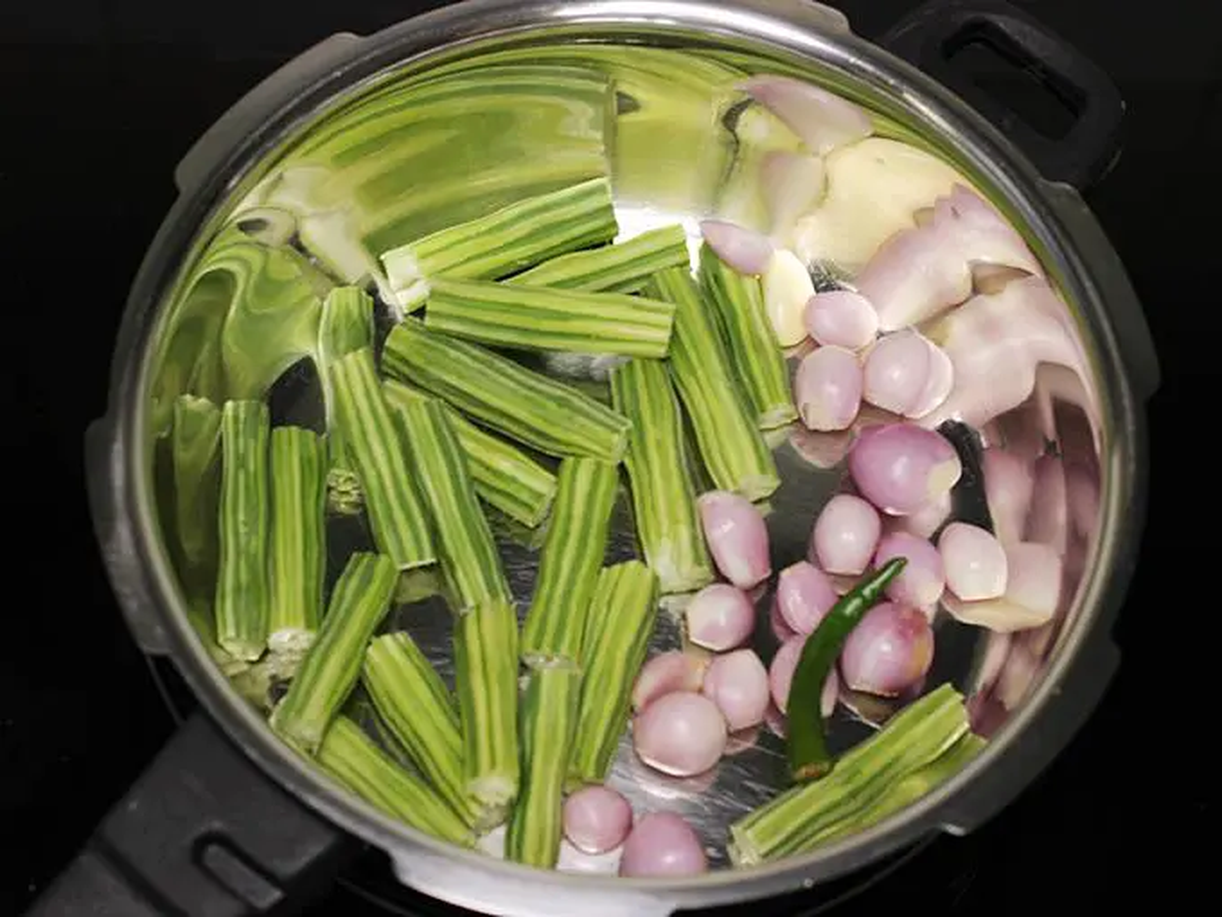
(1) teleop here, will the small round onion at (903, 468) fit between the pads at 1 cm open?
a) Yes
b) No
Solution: b
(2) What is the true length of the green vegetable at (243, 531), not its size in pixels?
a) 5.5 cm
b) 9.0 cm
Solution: a
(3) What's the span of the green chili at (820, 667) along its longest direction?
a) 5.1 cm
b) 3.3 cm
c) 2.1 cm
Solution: a
